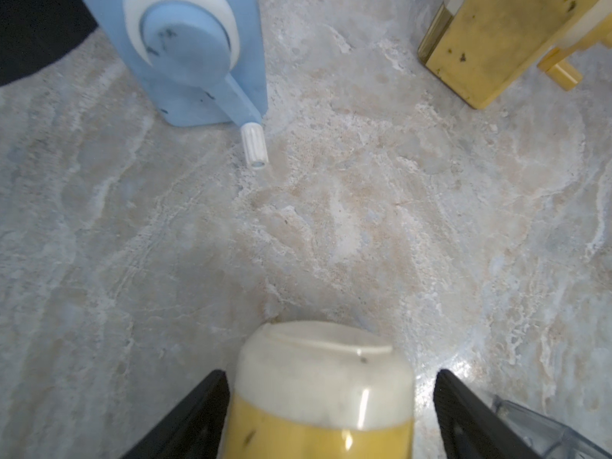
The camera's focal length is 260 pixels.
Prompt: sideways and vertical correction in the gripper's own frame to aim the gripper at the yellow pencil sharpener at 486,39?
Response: right by 8.9 cm and up by 11.5 cm

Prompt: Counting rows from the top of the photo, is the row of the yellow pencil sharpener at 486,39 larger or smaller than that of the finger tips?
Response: smaller

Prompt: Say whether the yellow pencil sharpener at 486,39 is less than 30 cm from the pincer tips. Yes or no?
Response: yes

